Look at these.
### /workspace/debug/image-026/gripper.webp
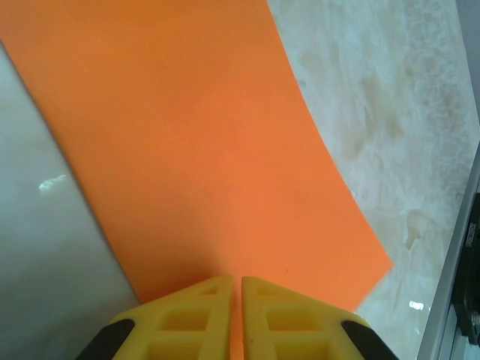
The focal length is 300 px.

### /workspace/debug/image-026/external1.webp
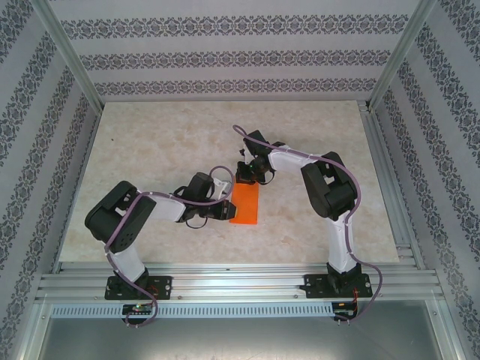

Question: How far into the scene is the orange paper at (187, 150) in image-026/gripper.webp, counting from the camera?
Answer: Around 9.5 centimeters.

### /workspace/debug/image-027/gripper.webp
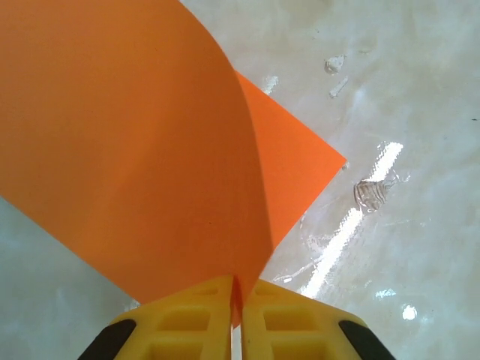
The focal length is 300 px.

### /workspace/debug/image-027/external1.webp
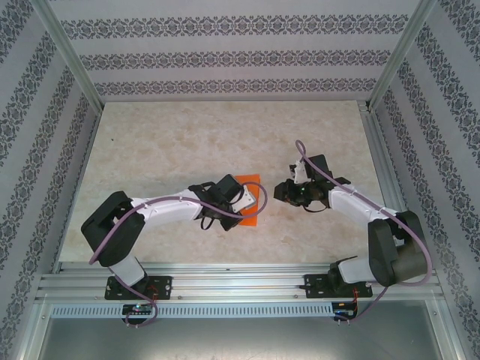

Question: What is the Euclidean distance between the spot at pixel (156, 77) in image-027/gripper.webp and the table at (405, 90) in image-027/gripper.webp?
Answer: Around 10.6 centimeters.

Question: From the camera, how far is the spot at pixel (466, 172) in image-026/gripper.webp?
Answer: Around 37.4 centimeters.

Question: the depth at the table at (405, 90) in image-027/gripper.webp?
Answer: Around 12.7 centimeters.

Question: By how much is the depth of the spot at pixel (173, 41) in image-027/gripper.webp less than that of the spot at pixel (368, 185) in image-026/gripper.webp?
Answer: 6.3 centimeters.

